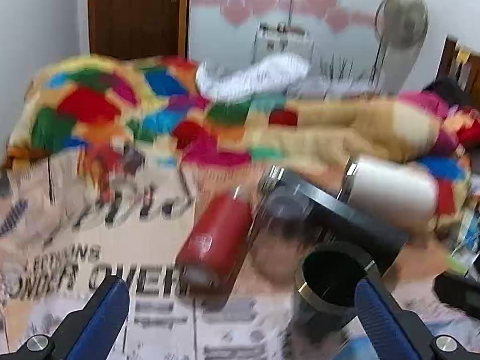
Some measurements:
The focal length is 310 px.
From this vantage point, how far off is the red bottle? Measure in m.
roughly 0.293 m
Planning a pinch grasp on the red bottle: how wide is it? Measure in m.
roughly 0.061 m
